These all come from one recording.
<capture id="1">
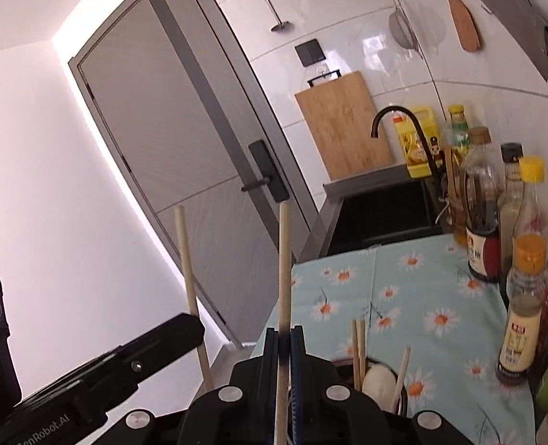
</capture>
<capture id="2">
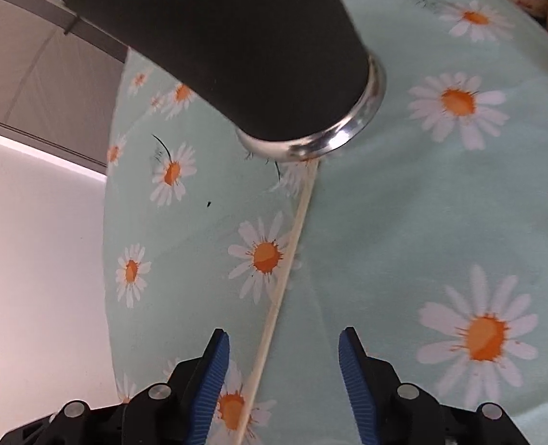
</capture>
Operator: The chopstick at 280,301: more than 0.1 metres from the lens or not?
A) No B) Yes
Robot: B
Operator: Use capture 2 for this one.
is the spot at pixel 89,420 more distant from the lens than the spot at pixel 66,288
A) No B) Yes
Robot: A
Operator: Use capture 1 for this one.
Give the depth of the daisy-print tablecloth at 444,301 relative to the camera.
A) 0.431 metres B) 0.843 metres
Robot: A
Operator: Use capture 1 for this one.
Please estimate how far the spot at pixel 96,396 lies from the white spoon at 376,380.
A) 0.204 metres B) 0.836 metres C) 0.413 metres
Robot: A
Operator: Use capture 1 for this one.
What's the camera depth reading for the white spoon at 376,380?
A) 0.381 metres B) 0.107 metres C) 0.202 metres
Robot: C
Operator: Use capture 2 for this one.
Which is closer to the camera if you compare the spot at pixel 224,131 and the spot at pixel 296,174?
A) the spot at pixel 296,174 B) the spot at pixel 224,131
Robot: A
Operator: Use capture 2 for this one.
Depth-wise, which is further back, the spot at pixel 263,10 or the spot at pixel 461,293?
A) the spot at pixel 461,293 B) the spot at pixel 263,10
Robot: A
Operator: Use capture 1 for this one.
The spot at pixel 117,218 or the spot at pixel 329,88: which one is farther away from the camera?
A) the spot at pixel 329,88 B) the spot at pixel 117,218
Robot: B
